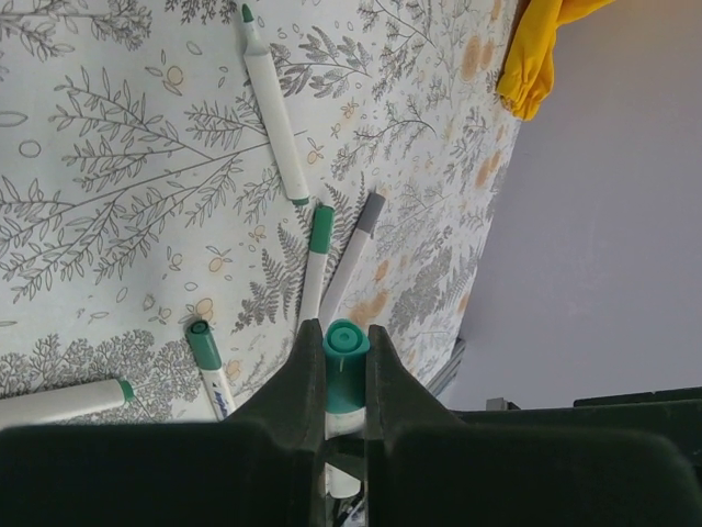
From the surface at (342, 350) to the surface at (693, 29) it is 681 mm.
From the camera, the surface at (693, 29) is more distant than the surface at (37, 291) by 385 mm.
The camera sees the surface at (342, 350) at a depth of 116 mm.
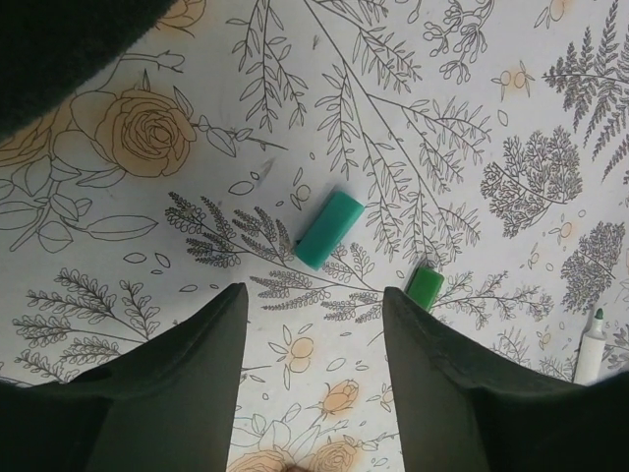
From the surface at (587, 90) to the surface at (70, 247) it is 235 mm.
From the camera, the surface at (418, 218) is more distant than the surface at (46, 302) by 52 mm.
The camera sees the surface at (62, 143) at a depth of 122 mm.
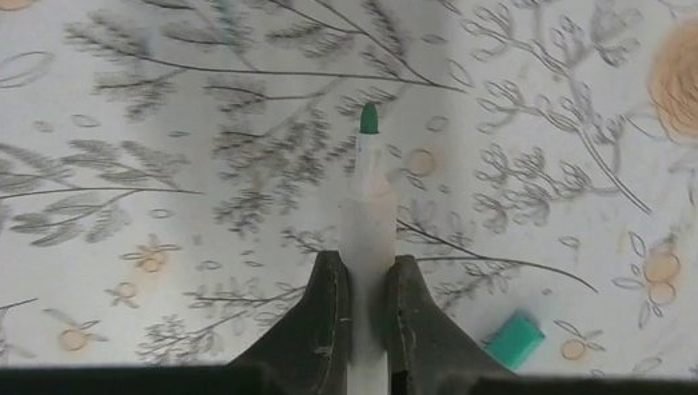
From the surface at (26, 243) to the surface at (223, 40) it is 95 mm.
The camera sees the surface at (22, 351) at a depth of 206 mm.
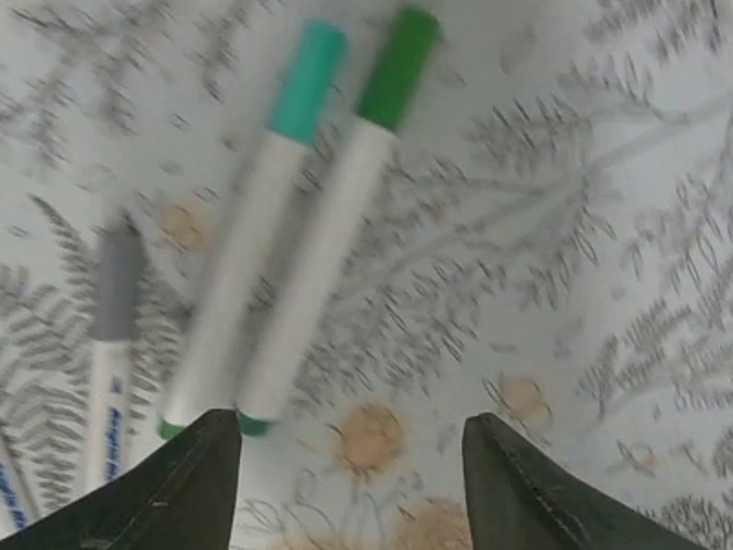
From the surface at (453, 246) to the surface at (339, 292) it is 34 mm.
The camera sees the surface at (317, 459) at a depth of 230 mm.
